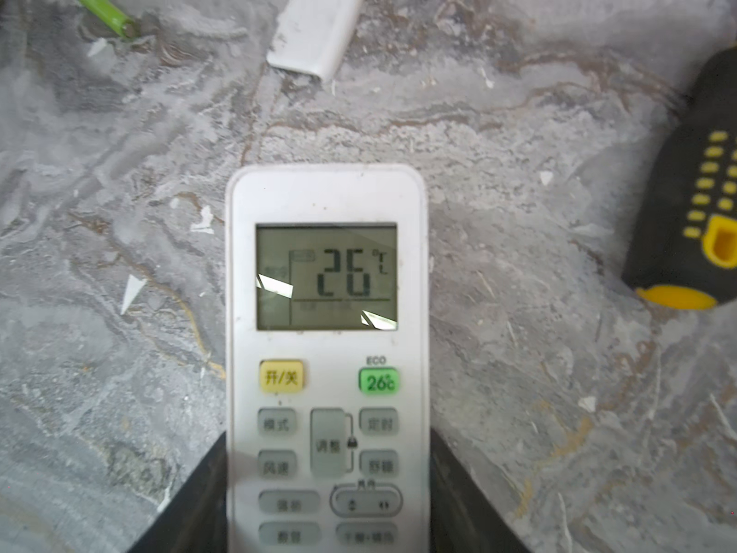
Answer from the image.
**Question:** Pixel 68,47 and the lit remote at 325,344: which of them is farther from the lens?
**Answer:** pixel 68,47

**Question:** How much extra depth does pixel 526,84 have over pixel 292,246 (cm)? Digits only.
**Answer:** 6.5

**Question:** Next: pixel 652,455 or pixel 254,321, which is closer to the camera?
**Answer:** pixel 254,321

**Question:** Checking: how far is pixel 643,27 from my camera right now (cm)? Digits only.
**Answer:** 14.7

